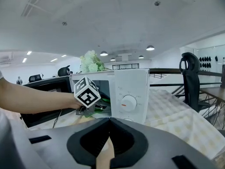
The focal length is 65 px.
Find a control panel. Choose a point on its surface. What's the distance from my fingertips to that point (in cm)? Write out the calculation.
Where the fingertips would meet: at (105, 116), depth ≈ 10.7 cm
Control panel: at (129, 102), depth ≈ 15.2 cm
Ahead = object depth − fingertip depth = 15.2 − 10.7 = 4.5 cm
Right of the fingertips ≈ 5.4 cm
Down from the fingertips ≈ -1.4 cm
Total distance = √(ahead² + right² + down²) = √(4.5² + 5.4² + (-1.4)²) = 7.2 cm
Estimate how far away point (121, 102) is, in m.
0.162
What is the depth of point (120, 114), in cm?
19.8
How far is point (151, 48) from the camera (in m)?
3.476
